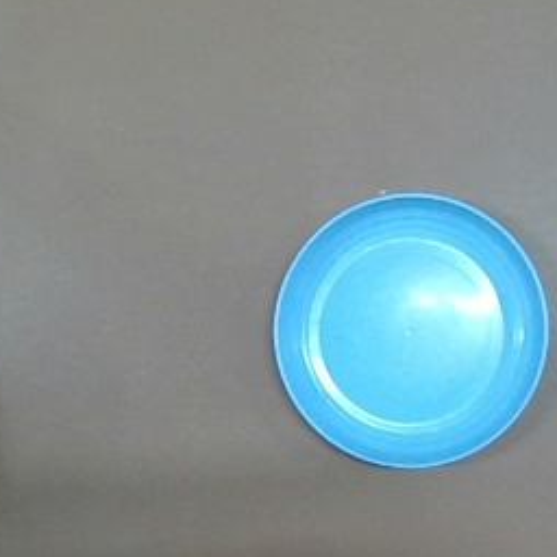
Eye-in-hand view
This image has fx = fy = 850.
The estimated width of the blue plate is 0.197 m.
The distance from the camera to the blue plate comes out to 0.622 m.
